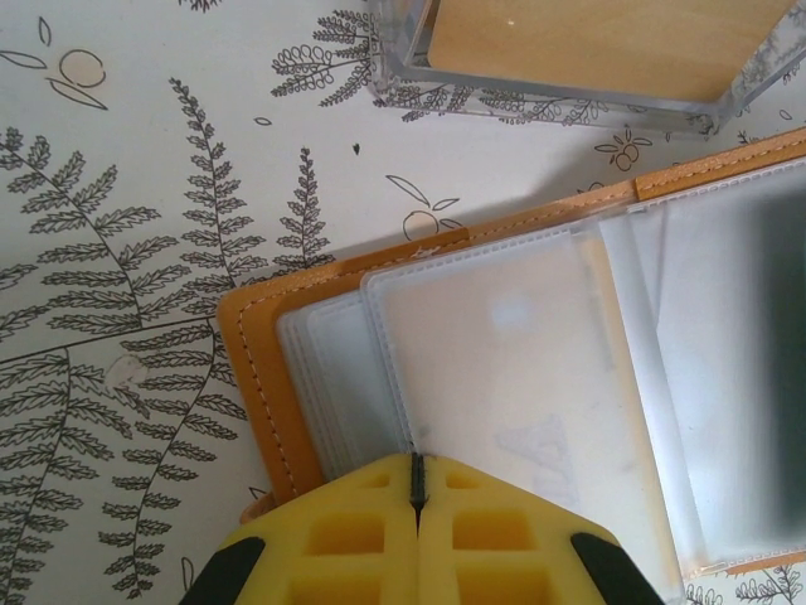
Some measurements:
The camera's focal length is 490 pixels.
Operator: In the image from the wrist camera, what shift lines the gripper up on the card holder located at (258, 380)? (in centimeters)
Robot: left: 3.1 and up: 1.6
Operator: Report the distance the card holder located at (258, 380) lies ahead of the fingertips along the gripper's heading. (in centimeters) Just the number.
Robot: 1.1
